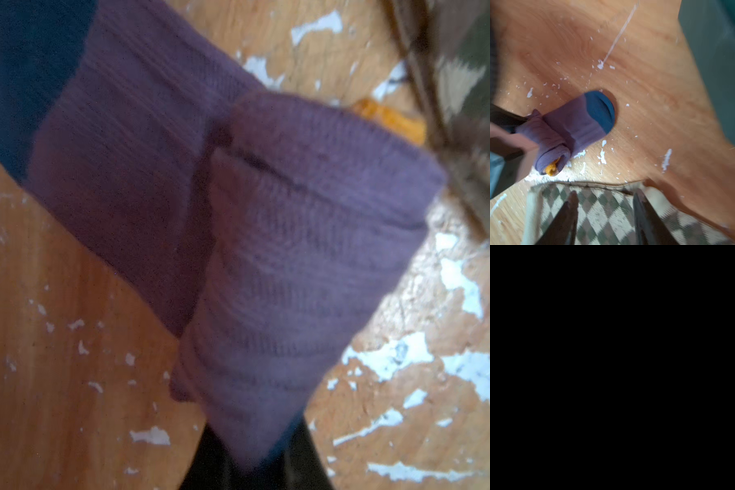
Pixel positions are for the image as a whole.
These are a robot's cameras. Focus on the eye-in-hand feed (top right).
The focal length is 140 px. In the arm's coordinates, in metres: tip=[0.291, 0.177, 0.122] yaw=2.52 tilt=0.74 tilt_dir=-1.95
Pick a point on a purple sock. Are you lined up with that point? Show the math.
Purple sock: pixel (576, 125)
Where the gripper would land, going straight down: (620, 175)
Offset right in the picture ~ -0.064 m
Offset up in the picture ~ 0.069 m
Picture right, in the arm's axes = (cos(yaw), sin(yaw)) = (cos(2.52), sin(2.52)) = (-0.813, 0.582)
Picture up, in the arm's axes = (-sin(yaw), cos(yaw)) = (-0.582, -0.813)
Move = offset right * picture right + offset up * picture up = -0.064 * (-0.813, 0.582) + 0.069 * (-0.582, -0.813) = (0.012, -0.093) m
New position = tip + move = (0.291, 0.177) + (0.012, -0.093) = (0.303, 0.084) m
Distance to move = sqrt(0.012**2 + (-0.093)**2) = 0.094 m
Lined up (within 0.02 m)? 0.094 >= 0.02, so no
